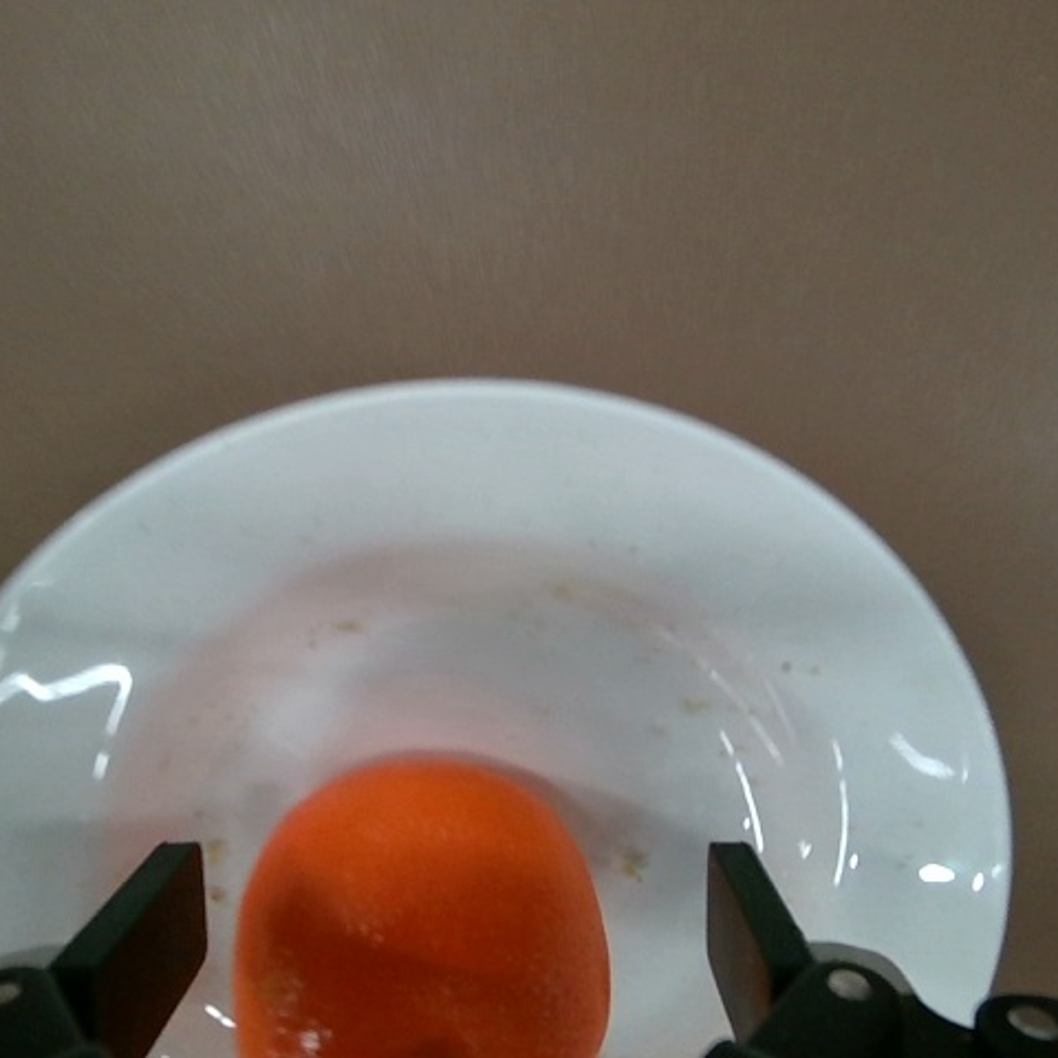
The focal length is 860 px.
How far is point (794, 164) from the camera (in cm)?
17.5
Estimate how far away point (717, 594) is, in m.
0.17
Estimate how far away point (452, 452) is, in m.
0.16
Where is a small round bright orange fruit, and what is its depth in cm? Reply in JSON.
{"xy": [422, 904], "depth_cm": 14.4}
